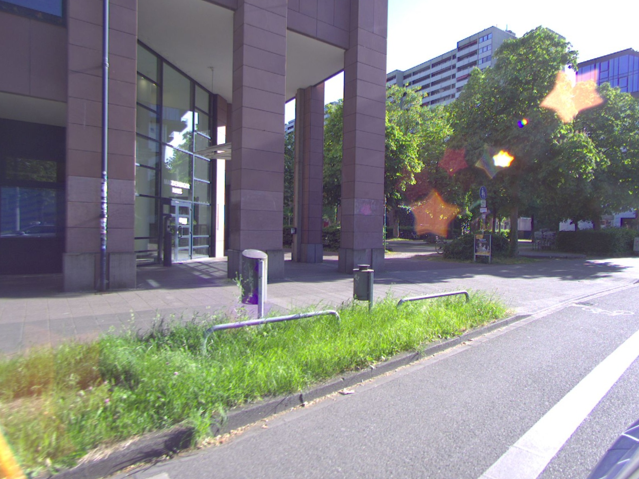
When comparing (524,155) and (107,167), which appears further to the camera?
(524,155)

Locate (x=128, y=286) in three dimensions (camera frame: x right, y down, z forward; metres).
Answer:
(-4.04, 0.97, 8.48)

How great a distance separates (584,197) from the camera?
2384 cm

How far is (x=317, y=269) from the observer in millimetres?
12597

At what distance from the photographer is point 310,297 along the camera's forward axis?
8.11 meters

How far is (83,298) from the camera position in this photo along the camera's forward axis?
23.8ft

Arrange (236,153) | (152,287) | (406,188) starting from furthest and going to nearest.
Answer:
(406,188), (236,153), (152,287)

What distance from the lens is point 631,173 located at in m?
23.6

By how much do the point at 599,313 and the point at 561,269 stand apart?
836 centimetres

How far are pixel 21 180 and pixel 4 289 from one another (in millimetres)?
5508

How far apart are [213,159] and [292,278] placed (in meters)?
8.58

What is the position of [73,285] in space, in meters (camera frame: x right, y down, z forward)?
(-4.90, 0.89, 7.95)

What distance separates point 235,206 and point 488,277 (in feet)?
25.9

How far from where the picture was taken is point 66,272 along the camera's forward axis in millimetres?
7887

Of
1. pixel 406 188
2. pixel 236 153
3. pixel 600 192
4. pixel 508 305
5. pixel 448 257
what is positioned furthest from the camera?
pixel 406 188

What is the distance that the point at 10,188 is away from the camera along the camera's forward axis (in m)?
9.78

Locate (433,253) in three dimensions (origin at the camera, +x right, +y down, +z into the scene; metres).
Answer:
(6.15, 0.71, 21.95)

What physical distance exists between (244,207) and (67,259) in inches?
157

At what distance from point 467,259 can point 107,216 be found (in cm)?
1536

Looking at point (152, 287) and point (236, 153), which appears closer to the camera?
point (152, 287)

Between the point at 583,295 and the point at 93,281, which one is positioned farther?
the point at 583,295

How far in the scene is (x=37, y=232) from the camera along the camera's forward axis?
10.1 m

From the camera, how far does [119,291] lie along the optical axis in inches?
318
